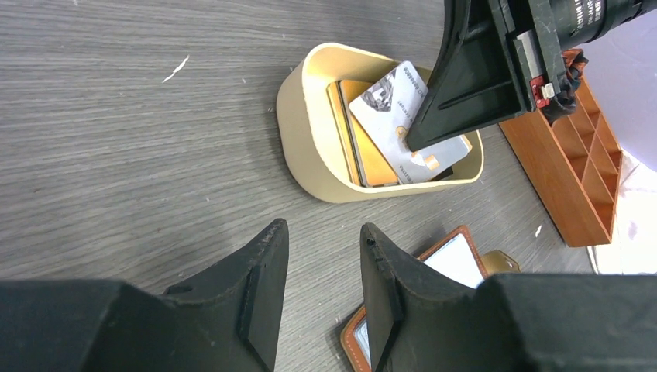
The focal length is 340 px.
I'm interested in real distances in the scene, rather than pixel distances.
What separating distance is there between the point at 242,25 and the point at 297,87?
3.03 inches

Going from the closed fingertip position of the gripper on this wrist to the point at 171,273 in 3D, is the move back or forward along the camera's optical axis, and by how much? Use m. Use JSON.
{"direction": "forward", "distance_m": 0.019}

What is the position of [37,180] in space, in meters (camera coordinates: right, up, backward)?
(-0.129, 0.003, -0.146)

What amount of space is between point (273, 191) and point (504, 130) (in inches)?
13.82

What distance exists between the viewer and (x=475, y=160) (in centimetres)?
29.5

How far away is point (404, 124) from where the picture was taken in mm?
252

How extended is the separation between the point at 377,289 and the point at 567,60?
0.515 m

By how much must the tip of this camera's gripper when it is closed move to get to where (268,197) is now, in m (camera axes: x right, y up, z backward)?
(-0.035, 0.012, -0.062)

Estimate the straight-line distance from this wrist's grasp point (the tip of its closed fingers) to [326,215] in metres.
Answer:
0.086

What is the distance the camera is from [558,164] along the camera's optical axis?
0.413 m

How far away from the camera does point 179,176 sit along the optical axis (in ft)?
0.599

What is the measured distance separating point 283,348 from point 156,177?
0.389ft

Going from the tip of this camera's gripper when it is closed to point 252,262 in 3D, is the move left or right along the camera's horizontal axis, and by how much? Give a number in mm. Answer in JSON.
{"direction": "left", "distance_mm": 19}

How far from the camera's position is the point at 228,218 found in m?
0.193

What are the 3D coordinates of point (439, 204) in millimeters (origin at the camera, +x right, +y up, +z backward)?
(106, -15, -317)

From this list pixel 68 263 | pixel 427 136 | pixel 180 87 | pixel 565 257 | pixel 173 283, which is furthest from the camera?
pixel 565 257

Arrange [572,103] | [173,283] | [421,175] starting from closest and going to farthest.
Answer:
[173,283], [421,175], [572,103]

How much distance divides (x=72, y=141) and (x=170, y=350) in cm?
15.7

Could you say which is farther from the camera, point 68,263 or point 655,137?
point 655,137

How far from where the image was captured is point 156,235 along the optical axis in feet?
0.555

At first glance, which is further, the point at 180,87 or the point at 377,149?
the point at 377,149

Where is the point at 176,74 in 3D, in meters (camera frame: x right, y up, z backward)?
(-0.090, 0.067, -0.196)

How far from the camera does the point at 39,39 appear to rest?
0.524ft

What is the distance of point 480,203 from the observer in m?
0.363

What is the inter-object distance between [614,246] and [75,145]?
0.686 m

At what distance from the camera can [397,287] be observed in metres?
0.075
